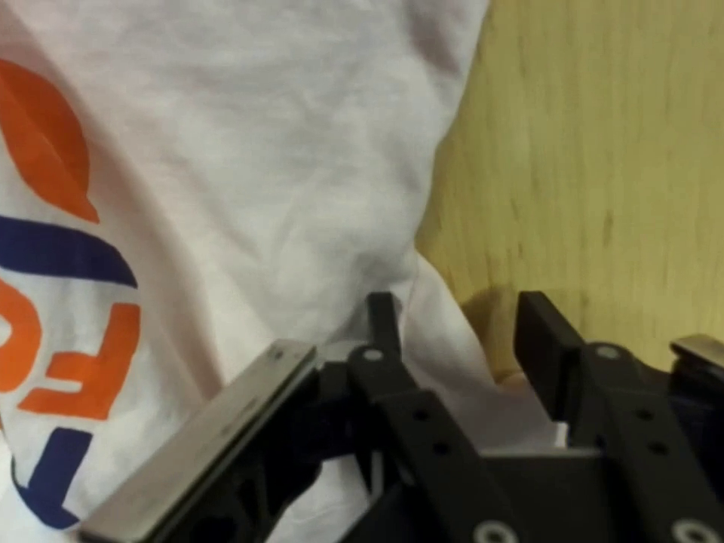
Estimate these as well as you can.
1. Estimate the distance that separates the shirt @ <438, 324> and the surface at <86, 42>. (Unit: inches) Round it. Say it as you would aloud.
five inches
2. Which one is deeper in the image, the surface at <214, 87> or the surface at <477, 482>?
the surface at <214, 87>
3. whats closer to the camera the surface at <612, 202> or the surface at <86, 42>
the surface at <86, 42>
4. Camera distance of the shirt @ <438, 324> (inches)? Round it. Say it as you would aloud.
seven inches
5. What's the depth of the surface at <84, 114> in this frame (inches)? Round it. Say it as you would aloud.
six inches
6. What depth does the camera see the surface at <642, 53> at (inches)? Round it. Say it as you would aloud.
six inches
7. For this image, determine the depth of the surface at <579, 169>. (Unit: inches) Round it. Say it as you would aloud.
six inches
